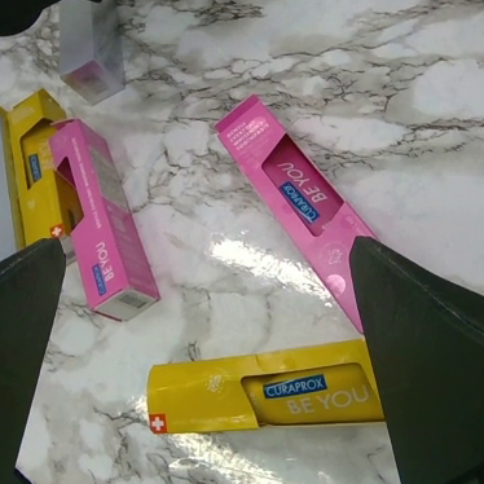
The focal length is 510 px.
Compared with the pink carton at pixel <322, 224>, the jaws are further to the left in the image.
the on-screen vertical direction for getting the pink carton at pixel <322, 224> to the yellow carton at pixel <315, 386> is down
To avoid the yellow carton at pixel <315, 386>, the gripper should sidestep left.
